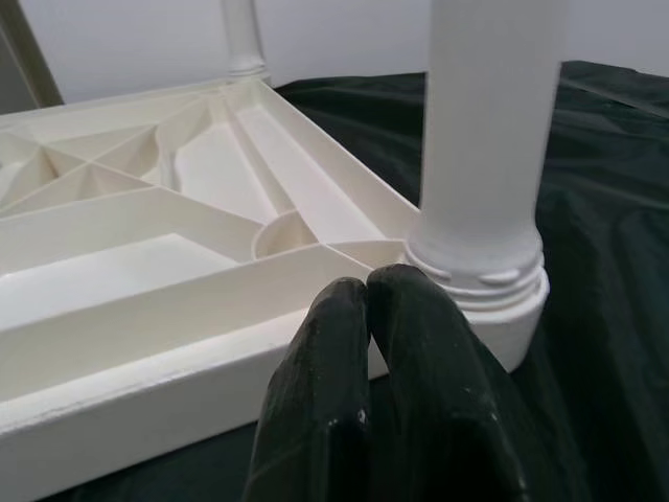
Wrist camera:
The surface at <506, 49> is at a depth of 3.9 inches.
The surface at <502, 97> is at a depth of 4.1 inches.
From the viewpoint of this photo, the surface at <157, 303> is 5.4 inches away.
When the surface at <333, 230> and the surface at <114, 363> are compared by camera distance, the farther is the surface at <333, 230>.
